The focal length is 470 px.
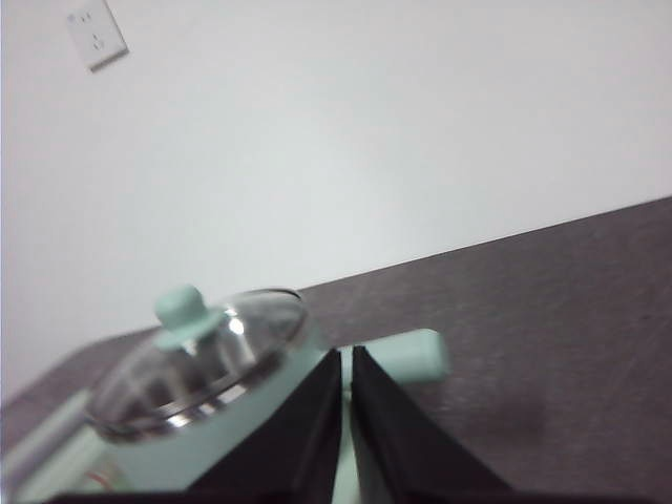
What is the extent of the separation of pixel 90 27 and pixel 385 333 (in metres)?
0.704

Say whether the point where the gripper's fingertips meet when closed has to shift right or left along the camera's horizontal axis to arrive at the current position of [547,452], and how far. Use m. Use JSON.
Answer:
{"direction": "right", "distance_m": 0.139}

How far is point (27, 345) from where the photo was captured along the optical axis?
1.136 meters

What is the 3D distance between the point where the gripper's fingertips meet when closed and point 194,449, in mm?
186

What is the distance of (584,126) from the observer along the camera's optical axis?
2.075 ft

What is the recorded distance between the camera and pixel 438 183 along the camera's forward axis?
2.353 feet

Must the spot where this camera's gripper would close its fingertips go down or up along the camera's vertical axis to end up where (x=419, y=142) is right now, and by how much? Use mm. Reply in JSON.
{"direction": "up", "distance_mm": 190}

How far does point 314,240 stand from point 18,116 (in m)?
0.619

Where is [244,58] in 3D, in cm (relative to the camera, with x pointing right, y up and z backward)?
(-15.5, 29.7, -73.5)

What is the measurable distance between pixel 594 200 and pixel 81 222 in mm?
917

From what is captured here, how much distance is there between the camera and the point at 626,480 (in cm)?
28.6

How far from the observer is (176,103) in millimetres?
796

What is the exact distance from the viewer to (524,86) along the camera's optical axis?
2.084 feet

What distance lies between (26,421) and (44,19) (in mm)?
674

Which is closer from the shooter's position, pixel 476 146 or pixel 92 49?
pixel 476 146

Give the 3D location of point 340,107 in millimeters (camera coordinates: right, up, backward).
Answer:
(-6, 217, -718)

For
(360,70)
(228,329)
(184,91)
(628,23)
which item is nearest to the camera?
(228,329)

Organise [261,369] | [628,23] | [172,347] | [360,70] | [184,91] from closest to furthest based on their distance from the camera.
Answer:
1. [261,369]
2. [172,347]
3. [628,23]
4. [360,70]
5. [184,91]

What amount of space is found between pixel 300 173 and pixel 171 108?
0.814ft

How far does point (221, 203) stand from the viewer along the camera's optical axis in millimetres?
840

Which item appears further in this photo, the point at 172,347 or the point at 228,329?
the point at 228,329

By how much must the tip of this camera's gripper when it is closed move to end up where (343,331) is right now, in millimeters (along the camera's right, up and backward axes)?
(-2, -78, -505)

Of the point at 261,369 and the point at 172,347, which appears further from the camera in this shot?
the point at 172,347

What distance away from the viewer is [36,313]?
3.559 feet

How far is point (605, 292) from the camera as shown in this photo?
0.481 meters

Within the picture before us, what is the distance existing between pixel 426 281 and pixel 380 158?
20.4 centimetres

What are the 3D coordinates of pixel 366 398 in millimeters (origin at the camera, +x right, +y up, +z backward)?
(4, -29, -94)
